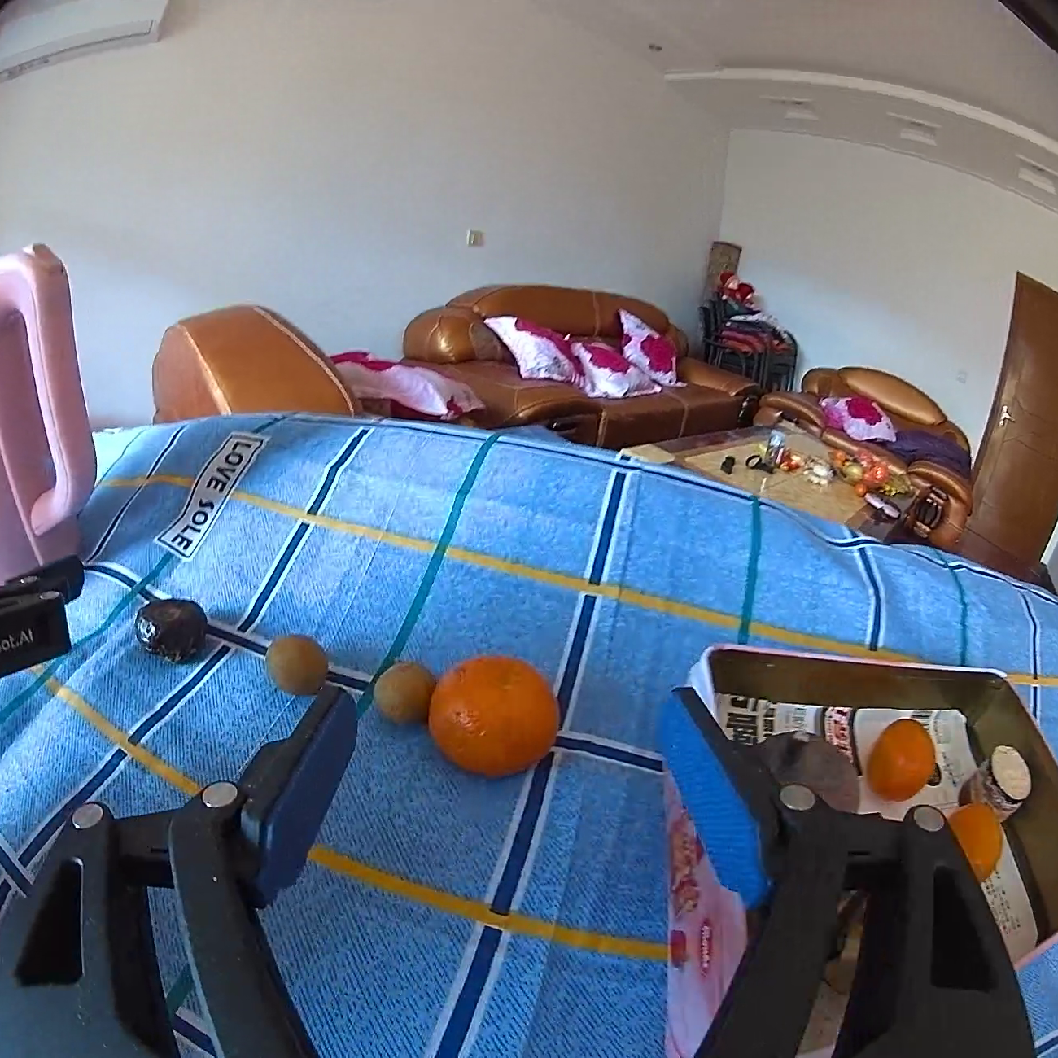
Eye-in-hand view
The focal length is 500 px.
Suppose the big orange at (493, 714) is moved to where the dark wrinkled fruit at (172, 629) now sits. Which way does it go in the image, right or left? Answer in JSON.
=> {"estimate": "left"}
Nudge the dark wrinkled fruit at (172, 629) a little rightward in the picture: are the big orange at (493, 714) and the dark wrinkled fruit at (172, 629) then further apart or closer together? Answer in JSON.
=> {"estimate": "closer together"}
